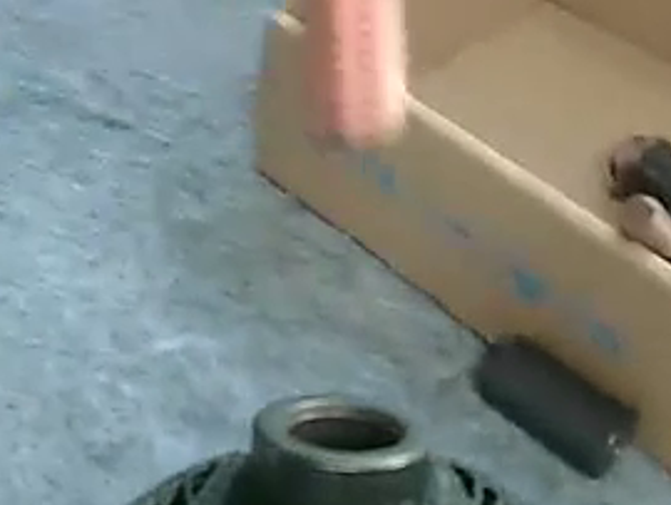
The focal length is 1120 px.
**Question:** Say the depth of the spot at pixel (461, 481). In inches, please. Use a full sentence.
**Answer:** The spot at pixel (461, 481) is at a depth of 4.7 in.

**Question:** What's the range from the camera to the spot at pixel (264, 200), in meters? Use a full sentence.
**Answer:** From the lens, the spot at pixel (264, 200) is about 0.312 m away.

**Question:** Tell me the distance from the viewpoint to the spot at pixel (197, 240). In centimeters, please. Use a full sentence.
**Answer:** The camera sees the spot at pixel (197, 240) at a depth of 29.9 cm.

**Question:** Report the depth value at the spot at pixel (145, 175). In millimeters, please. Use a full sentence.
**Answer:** The spot at pixel (145, 175) appears at a camera distance of 315 mm.

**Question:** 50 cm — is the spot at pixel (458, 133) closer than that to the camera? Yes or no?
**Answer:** yes

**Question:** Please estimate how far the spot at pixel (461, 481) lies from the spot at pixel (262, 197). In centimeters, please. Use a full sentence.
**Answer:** Taking depth into account, the spot at pixel (461, 481) and the spot at pixel (262, 197) are 20.1 cm apart.

